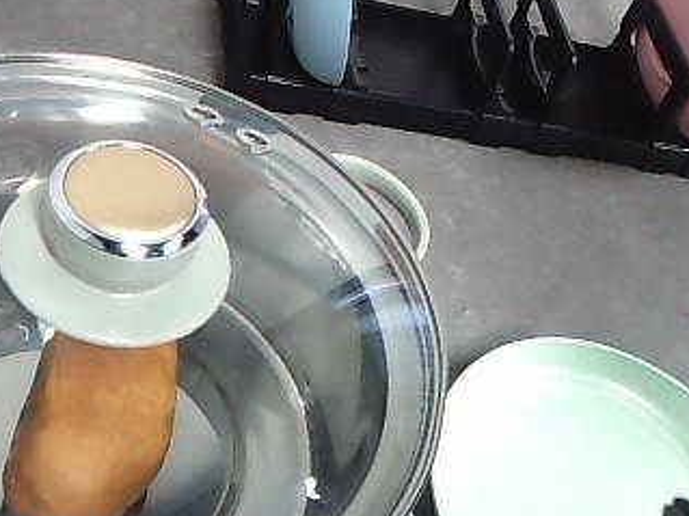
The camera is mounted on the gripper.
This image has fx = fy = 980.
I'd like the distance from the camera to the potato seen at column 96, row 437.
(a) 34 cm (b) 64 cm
a
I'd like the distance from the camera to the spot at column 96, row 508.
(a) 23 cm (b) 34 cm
b
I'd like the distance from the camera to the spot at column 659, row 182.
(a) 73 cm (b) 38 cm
a
